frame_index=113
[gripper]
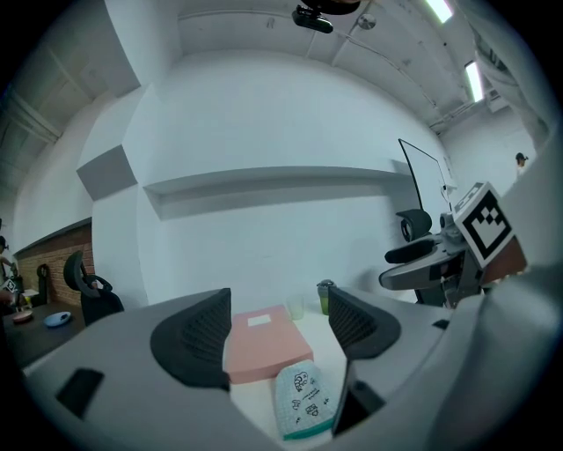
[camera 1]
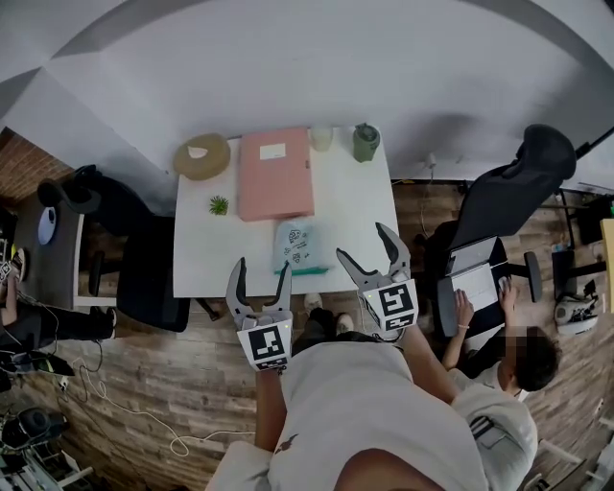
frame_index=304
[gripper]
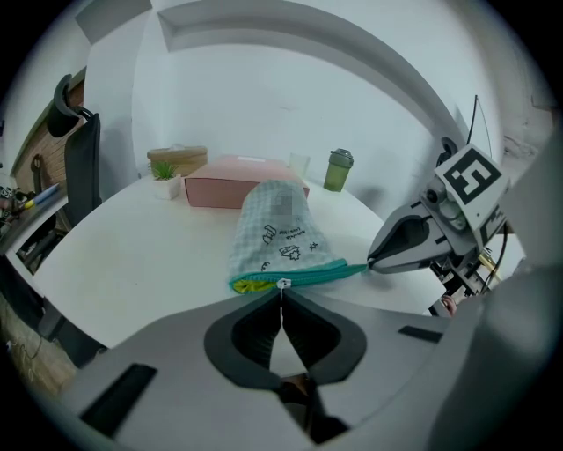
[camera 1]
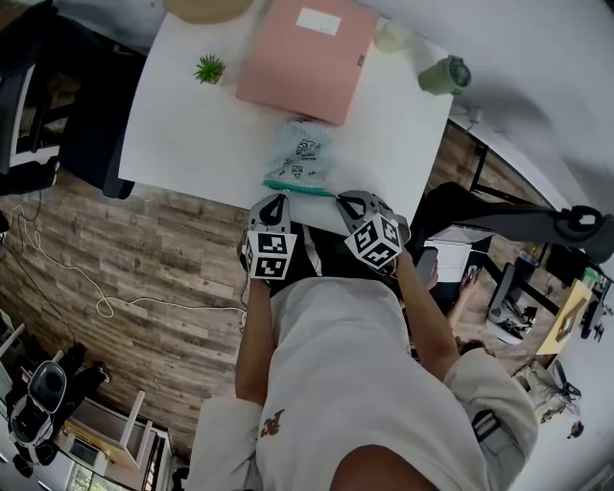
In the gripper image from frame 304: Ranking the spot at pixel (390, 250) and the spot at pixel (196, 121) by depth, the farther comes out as the spot at pixel (196, 121).
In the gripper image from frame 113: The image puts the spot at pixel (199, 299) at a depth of 63mm.
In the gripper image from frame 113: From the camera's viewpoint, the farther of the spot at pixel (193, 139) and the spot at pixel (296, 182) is the spot at pixel (296, 182).
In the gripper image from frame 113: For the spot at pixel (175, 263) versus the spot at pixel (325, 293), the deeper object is the spot at pixel (175, 263).
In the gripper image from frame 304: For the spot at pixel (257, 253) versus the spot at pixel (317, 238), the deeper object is the spot at pixel (317, 238).
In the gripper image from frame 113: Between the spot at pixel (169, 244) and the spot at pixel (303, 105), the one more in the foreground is the spot at pixel (169, 244).
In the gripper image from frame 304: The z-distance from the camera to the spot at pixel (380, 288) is 153mm.
